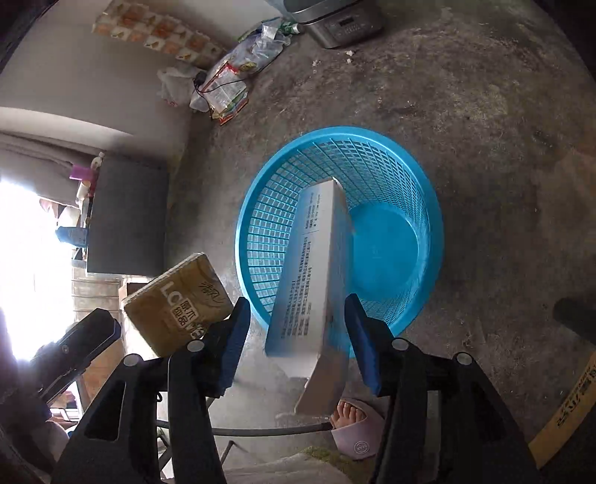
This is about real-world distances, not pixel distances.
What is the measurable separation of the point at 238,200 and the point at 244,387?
566 mm

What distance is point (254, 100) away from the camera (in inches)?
26.66

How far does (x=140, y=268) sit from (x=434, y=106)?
1.209m

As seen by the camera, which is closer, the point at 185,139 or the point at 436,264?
the point at 436,264

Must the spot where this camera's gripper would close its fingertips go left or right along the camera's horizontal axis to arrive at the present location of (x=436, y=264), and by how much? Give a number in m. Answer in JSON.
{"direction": "right", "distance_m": 0.098}

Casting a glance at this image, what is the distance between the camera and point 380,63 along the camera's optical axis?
15.88 inches

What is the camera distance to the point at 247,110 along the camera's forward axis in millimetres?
691

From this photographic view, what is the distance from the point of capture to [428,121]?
1.119ft

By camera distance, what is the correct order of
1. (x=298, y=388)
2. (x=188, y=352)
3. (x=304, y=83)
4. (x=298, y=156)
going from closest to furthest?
(x=188, y=352) < (x=298, y=156) < (x=298, y=388) < (x=304, y=83)

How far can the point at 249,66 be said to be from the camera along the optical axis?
66.7 centimetres

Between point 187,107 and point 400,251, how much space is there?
116.4cm

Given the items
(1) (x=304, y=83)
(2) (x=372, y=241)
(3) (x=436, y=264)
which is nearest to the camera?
(3) (x=436, y=264)

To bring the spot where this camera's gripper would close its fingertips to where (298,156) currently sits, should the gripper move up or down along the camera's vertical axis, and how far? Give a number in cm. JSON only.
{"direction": "up", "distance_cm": 14.7}

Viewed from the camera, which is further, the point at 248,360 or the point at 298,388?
the point at 248,360

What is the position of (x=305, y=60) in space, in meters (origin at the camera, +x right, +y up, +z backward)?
(0.031, 0.592, -0.555)

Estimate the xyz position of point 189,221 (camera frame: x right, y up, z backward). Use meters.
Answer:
(-0.426, 0.100, -0.848)

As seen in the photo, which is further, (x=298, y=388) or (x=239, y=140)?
(x=239, y=140)

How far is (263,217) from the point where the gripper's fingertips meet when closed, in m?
0.204

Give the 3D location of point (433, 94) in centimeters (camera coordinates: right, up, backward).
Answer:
(28.3, 31.4, -33.0)

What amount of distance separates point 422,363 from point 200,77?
1223 millimetres

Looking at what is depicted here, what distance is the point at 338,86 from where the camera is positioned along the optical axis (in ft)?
1.556

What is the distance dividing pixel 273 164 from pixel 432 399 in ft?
1.529

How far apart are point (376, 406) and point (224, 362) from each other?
430 millimetres

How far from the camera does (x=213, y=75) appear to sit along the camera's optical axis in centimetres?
71.8

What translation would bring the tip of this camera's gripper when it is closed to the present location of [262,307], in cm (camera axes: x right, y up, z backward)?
(-4.2, -3.8, -14.1)

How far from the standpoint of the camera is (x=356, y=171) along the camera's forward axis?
0.292 meters

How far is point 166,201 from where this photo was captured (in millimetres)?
1045
